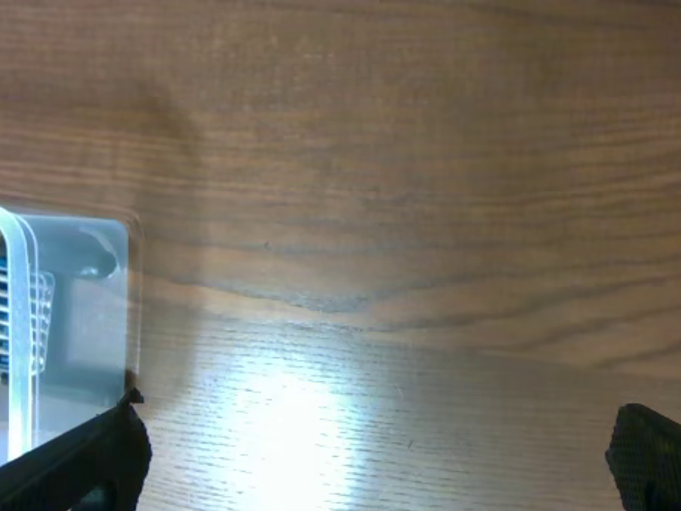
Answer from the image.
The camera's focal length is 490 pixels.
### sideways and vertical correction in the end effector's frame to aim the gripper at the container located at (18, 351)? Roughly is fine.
17 cm to the left; 6 cm down.

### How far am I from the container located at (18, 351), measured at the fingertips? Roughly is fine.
About 21 cm.

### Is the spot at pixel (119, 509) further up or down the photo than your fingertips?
Down.

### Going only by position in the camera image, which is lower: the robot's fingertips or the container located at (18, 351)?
The robot's fingertips.

